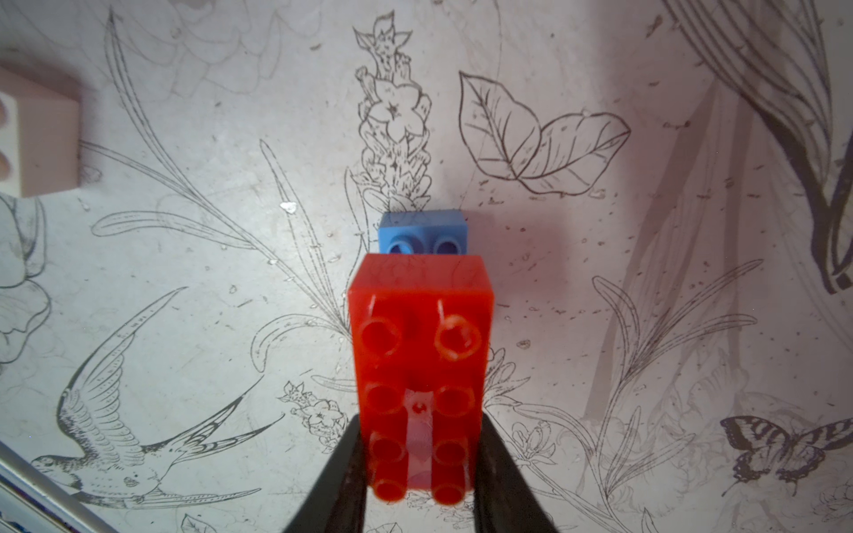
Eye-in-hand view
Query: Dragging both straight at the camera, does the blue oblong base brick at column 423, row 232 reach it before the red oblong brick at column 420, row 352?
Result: No
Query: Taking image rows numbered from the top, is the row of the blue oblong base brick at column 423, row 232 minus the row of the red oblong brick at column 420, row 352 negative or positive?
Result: Negative
